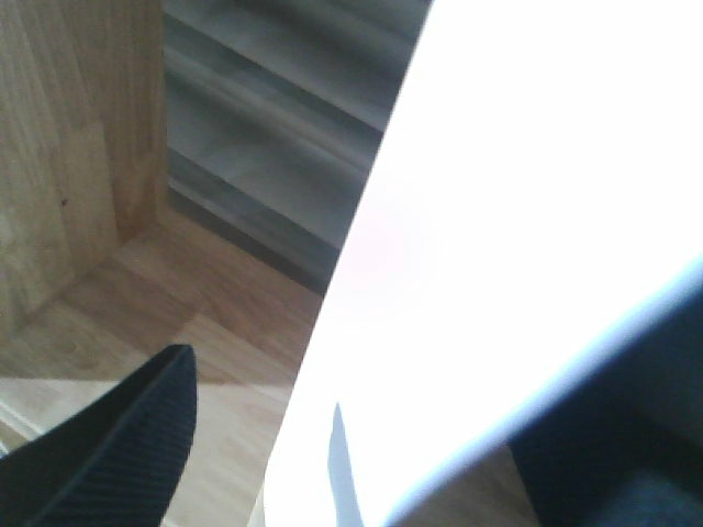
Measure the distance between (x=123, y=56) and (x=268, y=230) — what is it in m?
0.32

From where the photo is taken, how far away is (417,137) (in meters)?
0.09

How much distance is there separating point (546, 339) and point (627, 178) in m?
0.02

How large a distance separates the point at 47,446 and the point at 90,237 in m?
0.56

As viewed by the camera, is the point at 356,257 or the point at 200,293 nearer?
the point at 356,257

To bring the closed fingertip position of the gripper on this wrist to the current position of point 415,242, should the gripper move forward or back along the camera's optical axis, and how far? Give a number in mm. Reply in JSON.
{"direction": "back", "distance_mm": 22}

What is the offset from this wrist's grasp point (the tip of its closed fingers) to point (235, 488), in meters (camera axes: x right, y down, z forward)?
(-0.111, 0.200, 0.402)

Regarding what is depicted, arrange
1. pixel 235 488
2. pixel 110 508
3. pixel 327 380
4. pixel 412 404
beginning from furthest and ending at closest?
pixel 235 488 > pixel 327 380 > pixel 412 404 > pixel 110 508

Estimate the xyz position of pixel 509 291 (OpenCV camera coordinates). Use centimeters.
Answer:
(2.3, 0.7, 7.9)

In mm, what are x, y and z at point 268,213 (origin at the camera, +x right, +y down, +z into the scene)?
(-114, -44, 738)

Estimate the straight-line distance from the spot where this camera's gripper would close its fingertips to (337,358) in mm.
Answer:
15

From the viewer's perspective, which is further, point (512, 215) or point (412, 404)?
point (412, 404)

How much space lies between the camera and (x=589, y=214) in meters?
0.07

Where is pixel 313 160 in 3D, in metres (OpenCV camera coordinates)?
(-0.048, -0.106, 0.672)

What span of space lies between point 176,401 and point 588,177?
0.07m

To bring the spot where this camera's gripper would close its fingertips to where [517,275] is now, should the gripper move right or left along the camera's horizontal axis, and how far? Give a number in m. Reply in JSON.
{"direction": "right", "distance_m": 0.023}

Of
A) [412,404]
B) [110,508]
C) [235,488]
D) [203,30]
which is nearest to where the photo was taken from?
[110,508]

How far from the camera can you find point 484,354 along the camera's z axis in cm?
8.5

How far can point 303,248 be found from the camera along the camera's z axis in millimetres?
748

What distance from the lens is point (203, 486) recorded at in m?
0.52

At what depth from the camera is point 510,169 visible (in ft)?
0.25

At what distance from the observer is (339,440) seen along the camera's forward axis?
13.3 cm

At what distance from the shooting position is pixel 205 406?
48.4 cm

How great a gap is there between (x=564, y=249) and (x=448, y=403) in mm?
38

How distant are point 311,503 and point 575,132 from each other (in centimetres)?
14.0

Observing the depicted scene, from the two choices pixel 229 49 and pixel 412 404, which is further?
pixel 229 49

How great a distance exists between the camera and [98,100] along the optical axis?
1.609 ft
